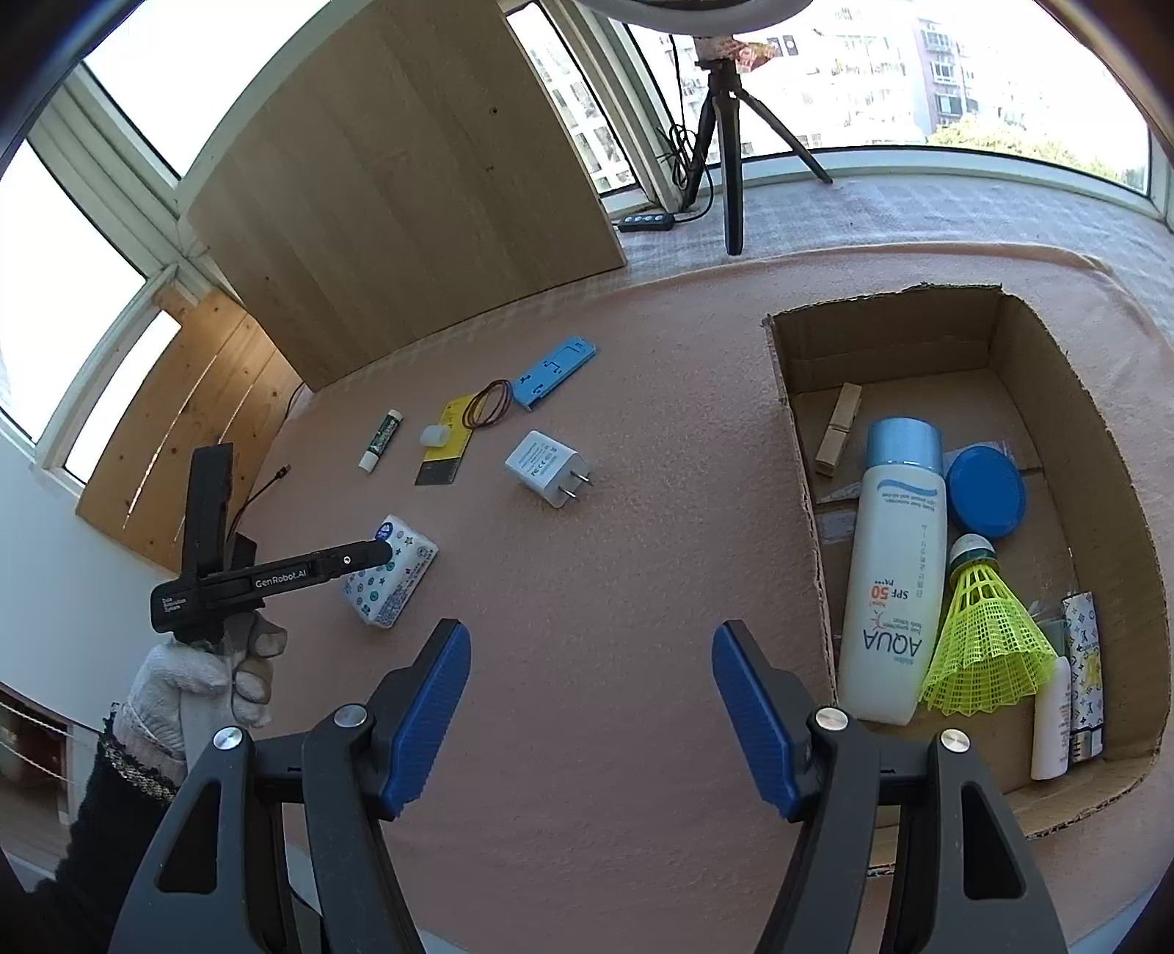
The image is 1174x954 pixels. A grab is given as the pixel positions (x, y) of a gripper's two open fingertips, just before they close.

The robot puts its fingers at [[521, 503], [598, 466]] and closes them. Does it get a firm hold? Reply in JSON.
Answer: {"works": true}

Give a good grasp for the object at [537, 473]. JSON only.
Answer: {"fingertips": [[529, 509], [581, 445]]}

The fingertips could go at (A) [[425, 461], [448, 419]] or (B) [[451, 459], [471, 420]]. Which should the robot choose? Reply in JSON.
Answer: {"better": "A", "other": "misses"}

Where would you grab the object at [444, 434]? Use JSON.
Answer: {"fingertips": [[429, 458], [447, 422]]}

